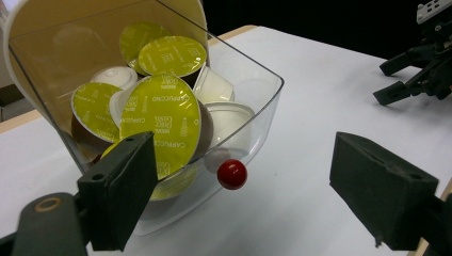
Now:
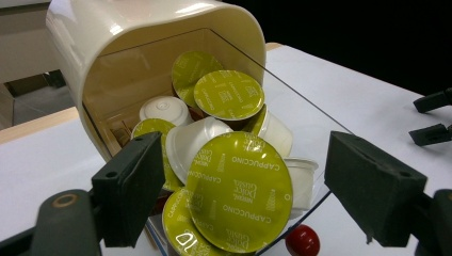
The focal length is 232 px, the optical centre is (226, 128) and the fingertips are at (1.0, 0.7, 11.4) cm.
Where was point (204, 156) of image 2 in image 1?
[132, 102]
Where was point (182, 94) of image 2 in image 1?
[131, 62]
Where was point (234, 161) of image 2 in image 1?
[154, 100]
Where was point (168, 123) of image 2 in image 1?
[116, 87]
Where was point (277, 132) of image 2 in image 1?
[216, 85]
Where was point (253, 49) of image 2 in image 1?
[194, 13]
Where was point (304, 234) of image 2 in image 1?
[232, 166]
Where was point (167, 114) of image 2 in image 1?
[115, 80]
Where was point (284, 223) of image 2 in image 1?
[194, 145]
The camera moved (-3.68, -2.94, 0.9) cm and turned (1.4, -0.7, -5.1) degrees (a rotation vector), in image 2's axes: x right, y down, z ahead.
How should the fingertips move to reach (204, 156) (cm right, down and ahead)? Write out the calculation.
Same point in image 1: (132, 102)
Lens distortion: small
With the camera's turn undone = (132, 102) rotated by (-1.4, 0.7, 5.1) degrees = (138, 100)
Disparity in x = 138 − 204 = -66 px
Pixels from centre = 138 − 226 = -88 px
Depth = (focal length × move right − pixels from centre × move ahead) ÷ disparity = (232 × (-3.68) − (-88) × 0.9) ÷ (-66) = (-853.76 − (-79.2)) ÷ (-66) = -774.56 ÷ (-66) = 11.7 cm
Right of the camera = (x − centre x) × depth ÷ focal length = (204 − 226) × 11.7 ÷ 232 = -1.1 cm
Down from the camera = (y − centre y) × depth ÷ focal length = (156 − 128) × 11.7 ÷ 232 = 1.4 cm
Offset = (right, down, depth) − fingertips = (-1.1, 1.4, 11.7) − (1.0, 0.7, 11.4) = (-2.1, 0.7, 0.3) cm
Would closing now pinch that exact spot? maybe
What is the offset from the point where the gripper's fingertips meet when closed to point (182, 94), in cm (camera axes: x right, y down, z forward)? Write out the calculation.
Same point in image 1: (131, 62)
Lens distortion: small
With the camera's turn undone = (131, 62) rotated by (-1.4, 0.7, 5.1) degrees = (141, 60)
Disparity in x = 141 − 182 = -41 px
Pixels from centre = 141 − 226 = -85 px
Depth = (focal length × move right − pixels from centre × move ahead) ÷ disparity = (232 × (-3.68) − (-85) × 0.9) ÷ (-41) = (-853.76 − (-76.5)) ÷ (-41) = -777.26 ÷ (-41) = 19.0 cm
Right of the camera = (x − centre x) × depth ÷ focal length = (182 − 226) × 19.0 ÷ 232 = -3.6 cm
Down from the camera = (y − centre y) × depth ÷ focal length = (94 − 128) × 19.0 ÷ 232 = -2.8 cm
Offset = (right, down, depth) − fingertips = (-3.6, -2.8, 19.0) − (1.0, 0.7, 11.4) = (-4.6, -3.5, 7.6) cm
Would closing now pinch that exact spot? no
